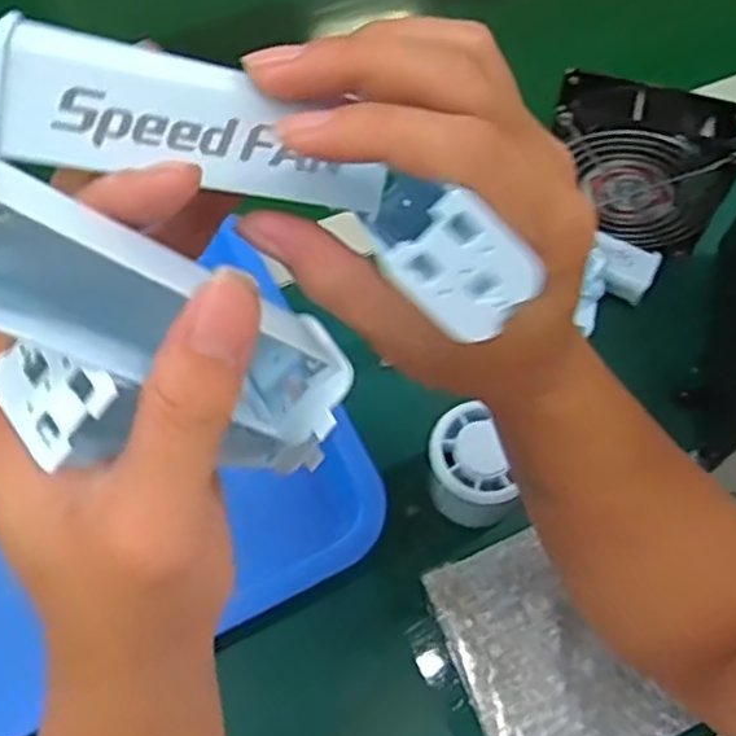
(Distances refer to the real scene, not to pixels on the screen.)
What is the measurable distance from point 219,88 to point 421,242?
65 mm

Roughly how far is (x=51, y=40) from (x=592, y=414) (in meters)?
0.208

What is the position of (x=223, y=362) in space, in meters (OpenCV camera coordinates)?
(-0.032, -0.002, 0.182)

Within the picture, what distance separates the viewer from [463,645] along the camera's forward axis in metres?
0.459

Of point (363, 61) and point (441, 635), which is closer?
point (363, 61)

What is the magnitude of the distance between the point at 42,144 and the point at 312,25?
39.18 inches

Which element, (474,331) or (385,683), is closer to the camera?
(474,331)

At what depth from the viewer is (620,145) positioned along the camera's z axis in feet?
1.604

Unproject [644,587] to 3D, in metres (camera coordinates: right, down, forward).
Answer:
(0.111, 0.087, 0.337)

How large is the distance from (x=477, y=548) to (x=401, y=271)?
1.059 ft

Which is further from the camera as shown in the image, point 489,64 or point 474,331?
point 489,64

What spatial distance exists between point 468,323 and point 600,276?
365 mm

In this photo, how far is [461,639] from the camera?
0.460 meters

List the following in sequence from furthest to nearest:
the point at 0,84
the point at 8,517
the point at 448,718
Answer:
the point at 448,718 > the point at 8,517 > the point at 0,84

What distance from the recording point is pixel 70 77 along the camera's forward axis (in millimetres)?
182

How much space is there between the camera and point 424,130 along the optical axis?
0.615ft

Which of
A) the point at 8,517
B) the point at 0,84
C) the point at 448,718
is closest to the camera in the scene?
the point at 0,84

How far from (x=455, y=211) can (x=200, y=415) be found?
0.237 ft

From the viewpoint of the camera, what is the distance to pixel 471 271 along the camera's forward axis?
0.187 meters

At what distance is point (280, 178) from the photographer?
209 mm

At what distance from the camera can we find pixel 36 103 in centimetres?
18.1

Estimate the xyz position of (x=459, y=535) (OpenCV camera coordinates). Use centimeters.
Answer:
(5.3, 9.5, 48.1)

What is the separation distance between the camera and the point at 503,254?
187 mm
